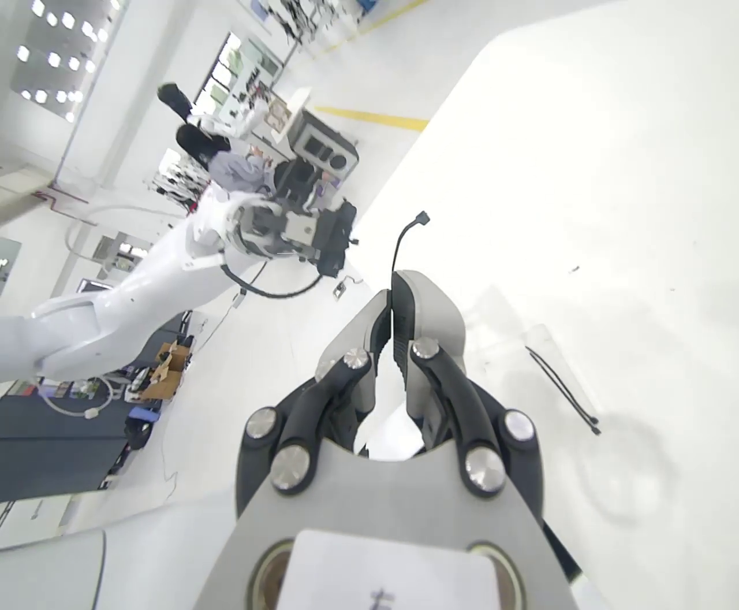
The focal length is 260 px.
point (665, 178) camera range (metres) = 0.264
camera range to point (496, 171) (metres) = 0.418
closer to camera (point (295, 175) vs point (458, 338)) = point (458, 338)
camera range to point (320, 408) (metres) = 0.070
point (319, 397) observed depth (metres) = 0.073
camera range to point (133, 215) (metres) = 5.198
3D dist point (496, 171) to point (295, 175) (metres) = 0.313
